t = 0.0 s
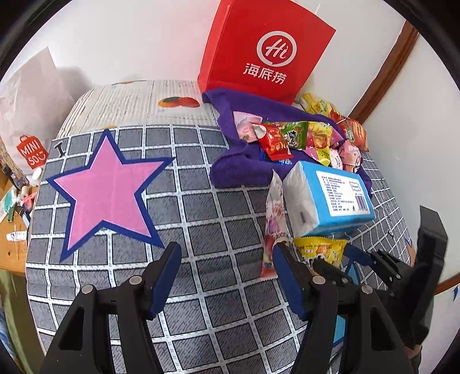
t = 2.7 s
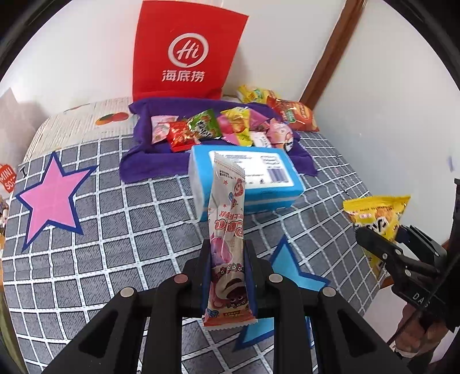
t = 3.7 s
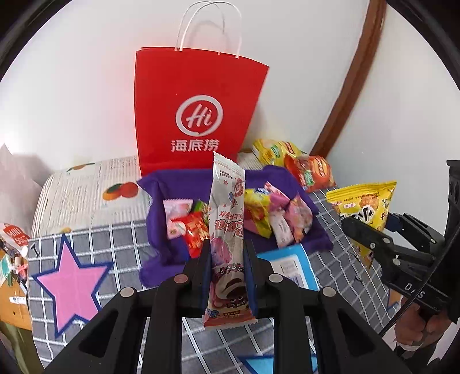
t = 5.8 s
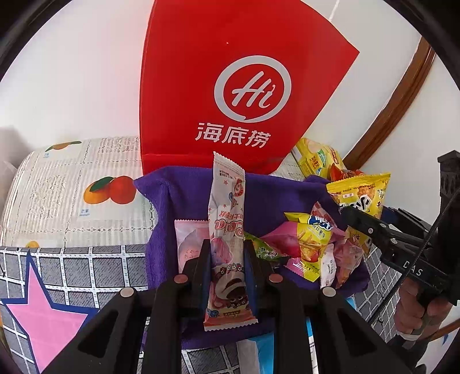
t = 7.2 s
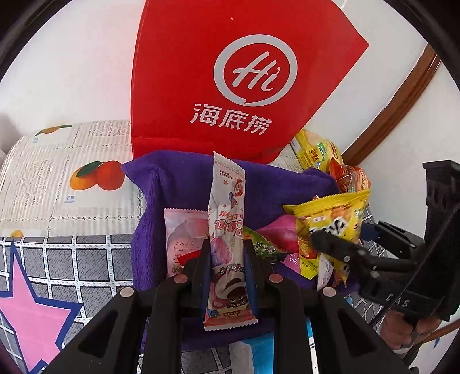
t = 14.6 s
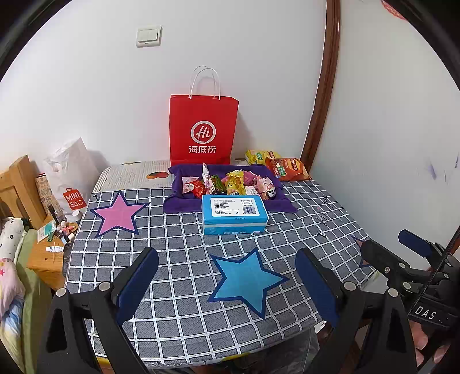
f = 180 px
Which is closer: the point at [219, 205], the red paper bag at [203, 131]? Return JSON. {"result": "point at [219, 205]"}
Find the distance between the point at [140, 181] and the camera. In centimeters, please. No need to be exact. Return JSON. {"result_cm": 56}
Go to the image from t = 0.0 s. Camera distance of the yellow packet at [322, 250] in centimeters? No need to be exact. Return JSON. {"result_cm": 18}
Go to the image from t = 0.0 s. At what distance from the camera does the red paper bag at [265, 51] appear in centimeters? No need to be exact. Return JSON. {"result_cm": 24}
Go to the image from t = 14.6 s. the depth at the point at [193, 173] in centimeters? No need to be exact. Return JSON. {"result_cm": 61}
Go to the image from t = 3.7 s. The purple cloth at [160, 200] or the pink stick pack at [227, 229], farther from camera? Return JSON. {"result": "purple cloth"}
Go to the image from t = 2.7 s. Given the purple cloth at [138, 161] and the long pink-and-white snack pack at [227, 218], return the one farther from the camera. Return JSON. {"result": "purple cloth"}
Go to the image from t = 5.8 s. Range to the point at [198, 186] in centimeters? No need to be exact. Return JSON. {"result_cm": 23}
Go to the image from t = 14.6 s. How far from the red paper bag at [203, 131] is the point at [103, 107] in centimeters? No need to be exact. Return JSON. {"result_cm": 42}
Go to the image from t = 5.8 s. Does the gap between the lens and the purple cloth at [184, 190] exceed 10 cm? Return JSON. {"result": true}
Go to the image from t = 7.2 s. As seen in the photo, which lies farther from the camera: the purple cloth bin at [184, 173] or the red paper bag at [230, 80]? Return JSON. {"result": "purple cloth bin"}
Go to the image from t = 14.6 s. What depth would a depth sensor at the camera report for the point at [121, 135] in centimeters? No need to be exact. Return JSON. {"result_cm": 58}
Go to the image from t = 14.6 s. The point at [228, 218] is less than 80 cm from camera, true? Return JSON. {"result": true}
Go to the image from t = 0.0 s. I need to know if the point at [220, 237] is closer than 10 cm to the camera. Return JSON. {"result": false}
